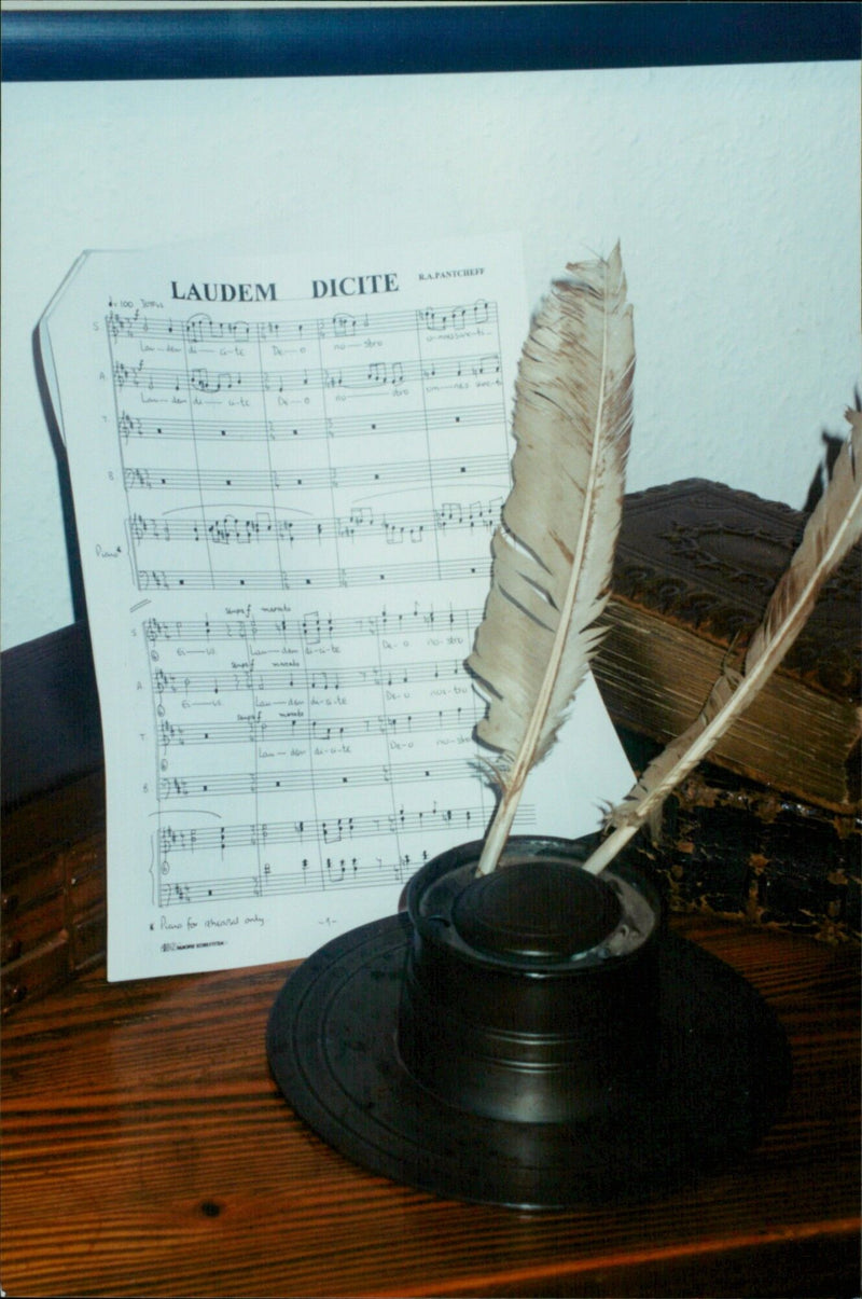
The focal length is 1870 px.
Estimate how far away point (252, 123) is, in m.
0.875
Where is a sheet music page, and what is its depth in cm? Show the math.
Pixel: (295, 581)
Edge pixels: (295, 259), (295, 955)
Span in the image = 955 - 259 = 696 px
Real span ≈ 28.6 cm
Depth = focal length × real span / span in the image = 1870 × 28.6 / 696 = 76.8 cm
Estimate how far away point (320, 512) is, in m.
0.773
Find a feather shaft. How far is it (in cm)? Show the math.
Pixel: (556, 524)
Edge pixels: (488, 872), (613, 253)
Span in the image = √((613 - 488)² + (872 - 253)²) = 631 px
Real span ≈ 24.2 cm
Depth = focal length × real span / span in the image = 1870 × 24.2 / 631 = 71.7 cm
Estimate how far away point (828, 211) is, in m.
0.971
